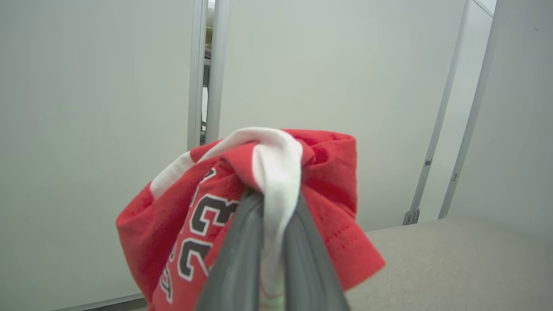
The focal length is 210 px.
the camera and the spot at pixel column 228, row 87 more than 120cm apart? Format: JSON
Answer:
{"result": false}
How much further from the camera does the spot at pixel column 370, row 67 appear to be than the spot at pixel column 117, row 61? Answer in centimetres. Format: JSON
Answer:
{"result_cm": 31.2}
What's the straight distance from the spot at pixel column 370, row 67 over to the spot at pixel column 269, row 89? Answer in centimetres. Format: JSON
Answer:
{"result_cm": 40.7}
How far does the camera sit from the spot at pixel column 153, row 222? Answer in centimetres. Format: JSON
Answer:
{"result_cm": 11.1}
For the log: distance between the spot at pixel column 277, row 86 and the spot at pixel column 228, row 87? Answer in centimetres. Format: JSON
Answer:
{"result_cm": 14.5}
What's the depth to the spot at pixel column 269, row 89? Answer in centimetres. Format: JSON
Answer:
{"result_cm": 61.5}
